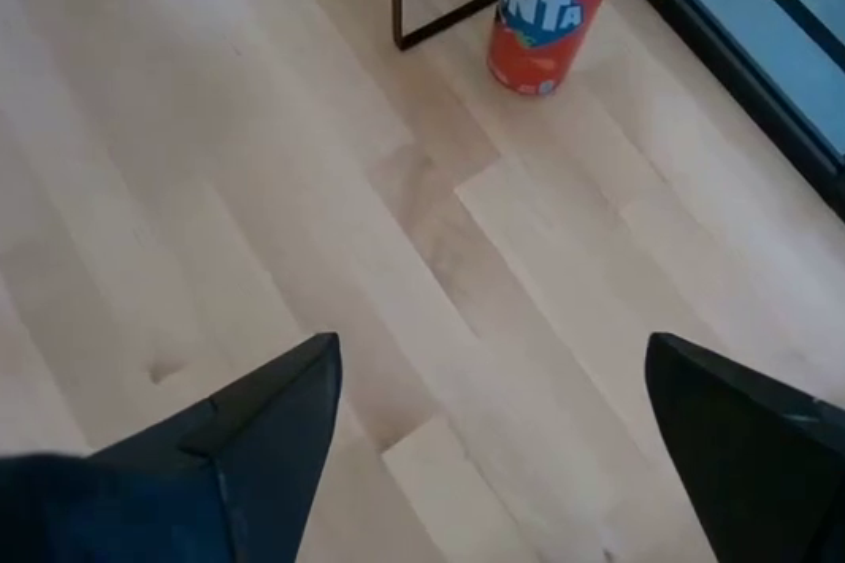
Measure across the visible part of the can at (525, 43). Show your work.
Real size ≈ 6.3 cm
Edges: (490, 43), (581, 43)
Size in the image = 581 − 490 = 91 px
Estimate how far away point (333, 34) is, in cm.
40.0
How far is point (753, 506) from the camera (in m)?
0.077
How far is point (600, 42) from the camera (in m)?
0.419
